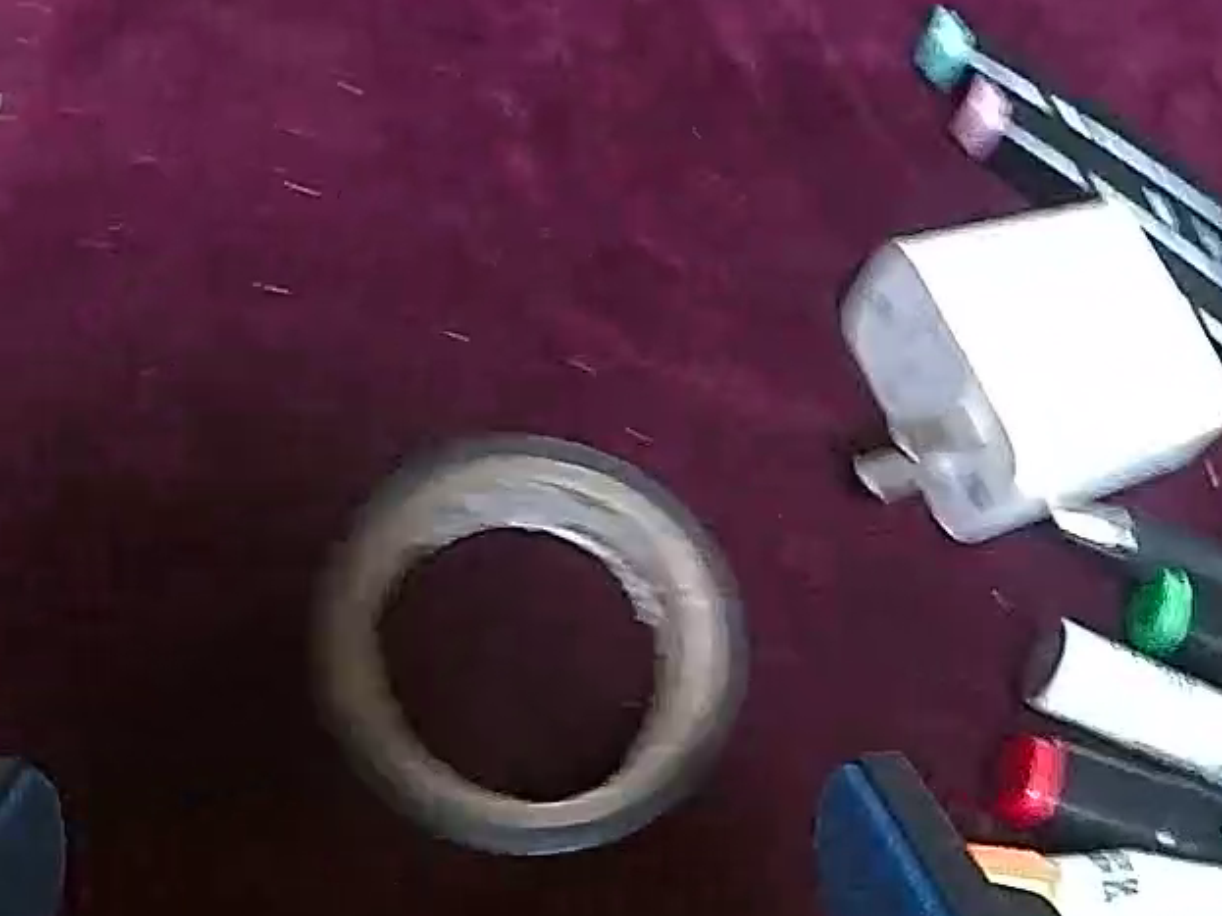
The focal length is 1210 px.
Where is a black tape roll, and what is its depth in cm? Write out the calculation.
Position in the image: (556, 489)
Opposite edges: (316, 647), (742, 647)
Apparent span = 742 − 316 = 426 px
Real span ≈ 5.8 cm
Distance = focal length × real span / apparent span = 1210 × 5.8 / 426 = 16.5 cm
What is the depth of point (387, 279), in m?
0.20
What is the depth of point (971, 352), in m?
0.17
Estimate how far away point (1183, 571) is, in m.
0.18
